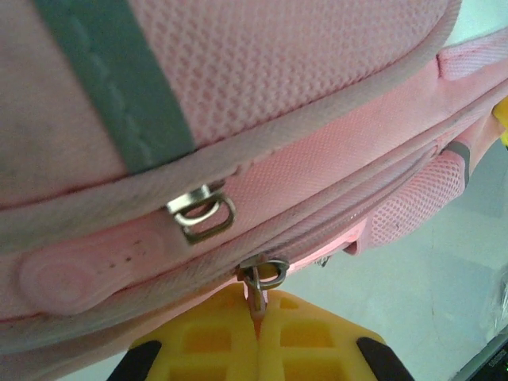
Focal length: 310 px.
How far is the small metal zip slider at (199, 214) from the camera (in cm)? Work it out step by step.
True size ≈ 1.4 cm
Opposite edges: (179, 224), (230, 199)
Size in the image = sqrt((230 - 179)^2 + (224 - 199)^2) = 57 px
Distance = focal length * true size / size in the image = 310 * 1.4 / 57 = 7.6 cm
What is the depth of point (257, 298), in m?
0.08
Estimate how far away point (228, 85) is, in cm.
6.5
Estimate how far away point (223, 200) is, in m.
0.07
